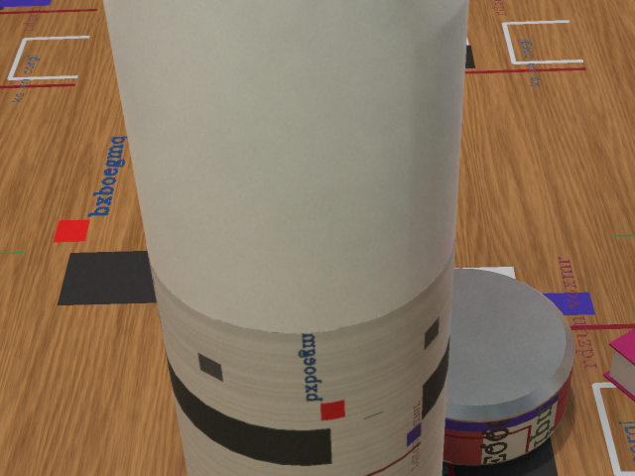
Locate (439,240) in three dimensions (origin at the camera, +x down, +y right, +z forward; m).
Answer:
(0.001, 0.032, 0.294)

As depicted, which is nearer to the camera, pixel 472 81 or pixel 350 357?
pixel 350 357

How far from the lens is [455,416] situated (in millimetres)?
423

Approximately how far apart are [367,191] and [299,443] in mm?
89

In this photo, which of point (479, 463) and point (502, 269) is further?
point (502, 269)

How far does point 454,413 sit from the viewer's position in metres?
0.423

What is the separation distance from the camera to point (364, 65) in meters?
0.240

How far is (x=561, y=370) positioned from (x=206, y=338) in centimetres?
18.6

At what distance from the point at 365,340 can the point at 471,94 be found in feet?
1.230

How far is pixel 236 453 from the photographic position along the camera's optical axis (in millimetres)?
327

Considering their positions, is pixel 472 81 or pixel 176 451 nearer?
pixel 176 451

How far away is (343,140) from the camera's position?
0.821ft

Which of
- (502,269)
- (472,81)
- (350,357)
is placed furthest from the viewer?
(472,81)

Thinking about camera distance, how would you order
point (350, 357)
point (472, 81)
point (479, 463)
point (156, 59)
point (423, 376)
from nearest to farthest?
point (156, 59)
point (350, 357)
point (423, 376)
point (479, 463)
point (472, 81)

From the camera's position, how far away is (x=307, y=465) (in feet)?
1.057

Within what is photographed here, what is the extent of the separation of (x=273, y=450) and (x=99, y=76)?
1.328ft

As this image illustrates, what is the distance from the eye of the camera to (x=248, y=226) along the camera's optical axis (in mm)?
266

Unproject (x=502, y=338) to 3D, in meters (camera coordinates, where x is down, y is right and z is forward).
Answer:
(0.040, 0.074, 0.449)

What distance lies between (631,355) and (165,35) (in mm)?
286

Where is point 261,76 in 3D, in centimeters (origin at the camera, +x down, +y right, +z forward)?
(-3.4, -1.2, 23.7)

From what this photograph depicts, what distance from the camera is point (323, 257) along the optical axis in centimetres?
27.1

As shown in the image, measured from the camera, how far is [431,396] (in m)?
0.332

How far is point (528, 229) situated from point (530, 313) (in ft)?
0.334
